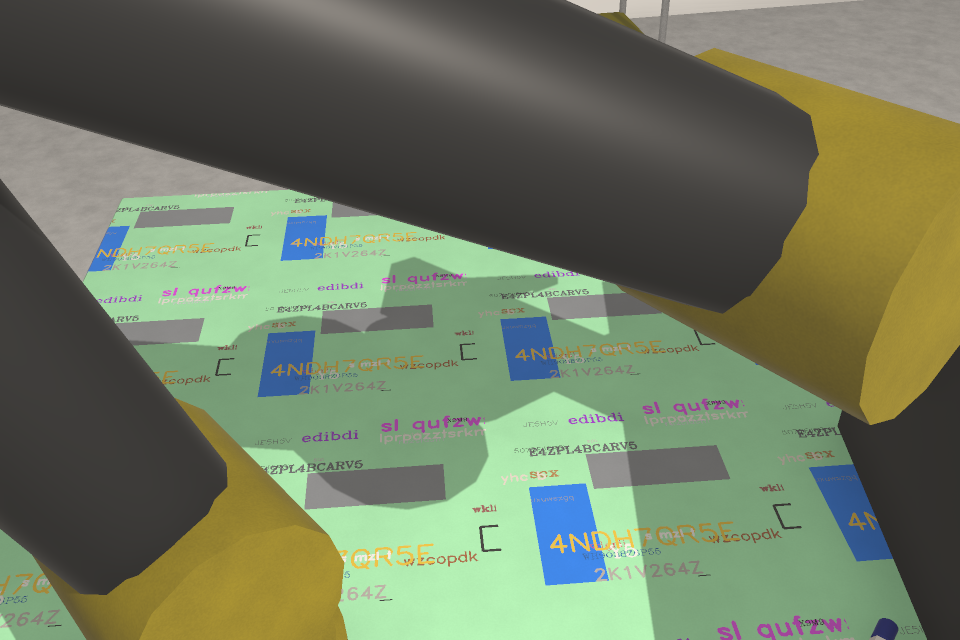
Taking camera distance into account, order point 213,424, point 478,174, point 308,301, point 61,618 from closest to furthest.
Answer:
1. point 478,174
2. point 213,424
3. point 61,618
4. point 308,301

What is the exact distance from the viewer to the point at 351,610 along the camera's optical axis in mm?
431

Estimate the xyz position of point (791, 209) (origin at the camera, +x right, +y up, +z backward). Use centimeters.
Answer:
(7.7, 2.7, -22.9)

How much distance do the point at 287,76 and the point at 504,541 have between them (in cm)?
32.9

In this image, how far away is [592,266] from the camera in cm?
23.1

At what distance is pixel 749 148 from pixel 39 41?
6.06 inches

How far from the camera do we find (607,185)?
209 mm

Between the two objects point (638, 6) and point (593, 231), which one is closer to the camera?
point (593, 231)

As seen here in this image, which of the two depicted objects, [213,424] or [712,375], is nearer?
[213,424]

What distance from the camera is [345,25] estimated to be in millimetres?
178

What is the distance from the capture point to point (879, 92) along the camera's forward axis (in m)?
3.021

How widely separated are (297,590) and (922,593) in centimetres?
28.1

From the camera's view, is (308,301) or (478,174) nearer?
(478,174)

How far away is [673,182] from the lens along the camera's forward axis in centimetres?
21.5

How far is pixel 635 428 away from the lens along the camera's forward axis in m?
0.527

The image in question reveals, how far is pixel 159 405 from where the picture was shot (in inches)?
10.99

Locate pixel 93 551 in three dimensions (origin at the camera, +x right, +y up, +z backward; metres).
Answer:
(-0.114, -0.069, -0.276)

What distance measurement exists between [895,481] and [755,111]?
0.943 feet

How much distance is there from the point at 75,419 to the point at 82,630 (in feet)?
0.336

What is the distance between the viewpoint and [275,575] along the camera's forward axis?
1.016ft

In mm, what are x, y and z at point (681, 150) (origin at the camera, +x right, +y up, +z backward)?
(46, 39, -213)

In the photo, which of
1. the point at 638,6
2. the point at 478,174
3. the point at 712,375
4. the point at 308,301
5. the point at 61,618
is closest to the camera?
the point at 478,174

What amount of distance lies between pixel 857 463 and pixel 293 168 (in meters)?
0.401
